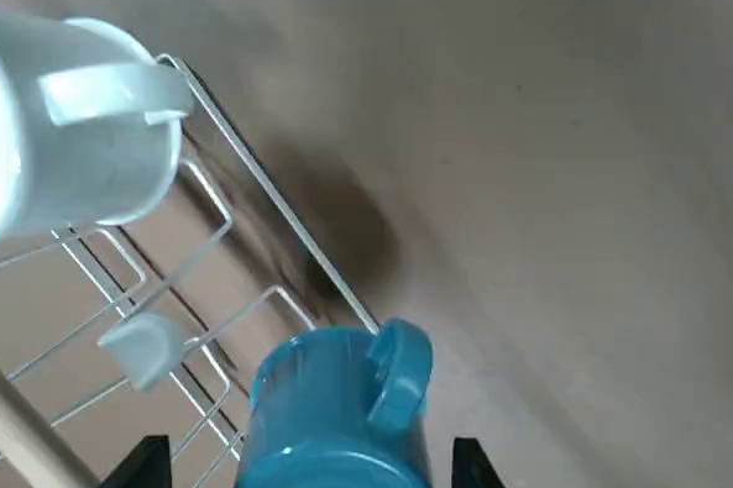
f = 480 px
1. Quick one: in the hand's frame, is the white cup seen at (53, 124) up or down from the tool line, and how far?
3.9in up
2. Please say distance from gripper finger tip until the light blue cup seen at (338, 470).
0.8in
3. The gripper needs to line up with the white cup seen at (53, 124); what side-to-side move does that take?
2.7in to the left
